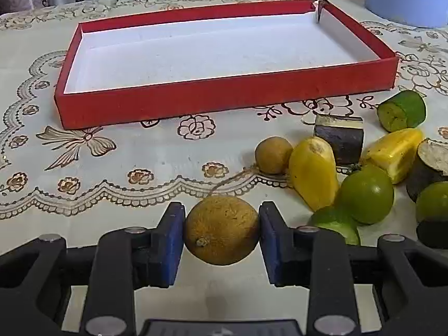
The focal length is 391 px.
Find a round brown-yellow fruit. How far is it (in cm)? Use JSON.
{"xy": [221, 231], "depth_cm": 13.3}
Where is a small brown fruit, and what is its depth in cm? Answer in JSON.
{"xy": [274, 154], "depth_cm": 25.9}
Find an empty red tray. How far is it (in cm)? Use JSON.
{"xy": [225, 97], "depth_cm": 32.4}
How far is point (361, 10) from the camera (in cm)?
58.3
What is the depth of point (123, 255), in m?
0.087
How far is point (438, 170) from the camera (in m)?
0.221
